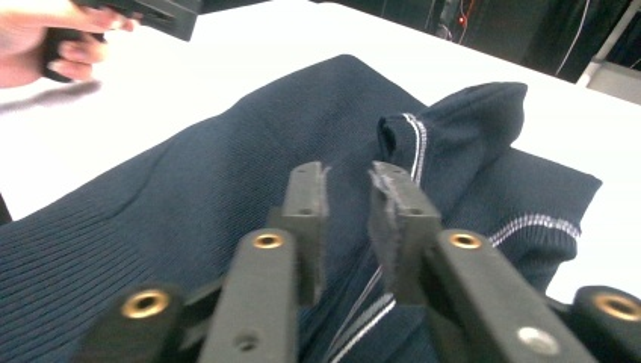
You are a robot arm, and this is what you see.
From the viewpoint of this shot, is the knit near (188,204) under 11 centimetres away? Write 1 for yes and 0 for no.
0

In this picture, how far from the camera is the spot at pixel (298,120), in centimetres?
24.3 centimetres.

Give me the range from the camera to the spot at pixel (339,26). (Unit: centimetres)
50.0 centimetres.

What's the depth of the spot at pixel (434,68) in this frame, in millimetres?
410 millimetres.

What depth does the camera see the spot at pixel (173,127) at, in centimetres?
27.6 centimetres.

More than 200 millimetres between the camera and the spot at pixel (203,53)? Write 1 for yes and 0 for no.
1

